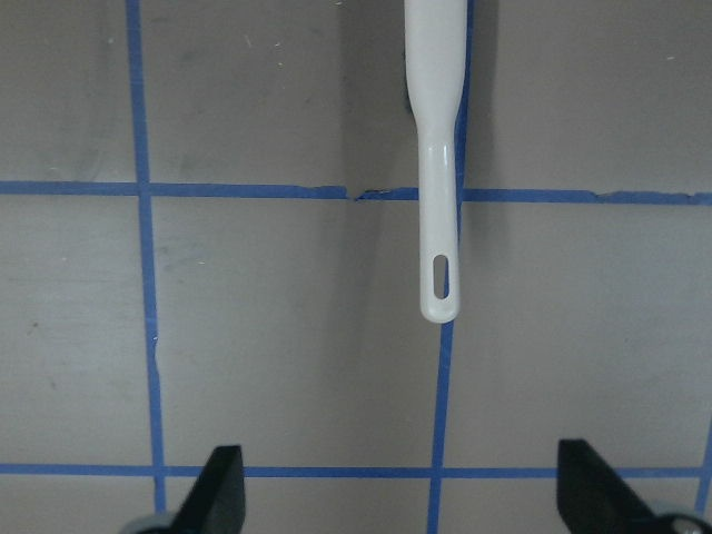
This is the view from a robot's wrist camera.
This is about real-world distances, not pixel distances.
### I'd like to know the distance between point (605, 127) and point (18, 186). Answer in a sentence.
Between point (605, 127) and point (18, 186), the distance is 44.4 centimeters.

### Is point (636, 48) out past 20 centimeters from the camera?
yes

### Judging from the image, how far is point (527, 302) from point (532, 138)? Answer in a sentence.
A straight line from point (527, 302) to point (532, 138) would be 12.8 centimeters long.

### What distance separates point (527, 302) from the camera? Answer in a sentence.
The camera sees point (527, 302) at a depth of 41.5 centimeters.

